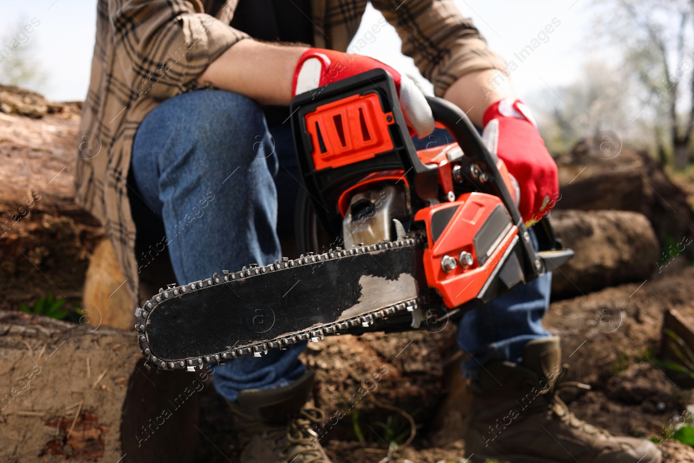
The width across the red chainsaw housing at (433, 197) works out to 24.1 centimeters.
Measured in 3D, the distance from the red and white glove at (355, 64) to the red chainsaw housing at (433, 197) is 18.6 centimeters.
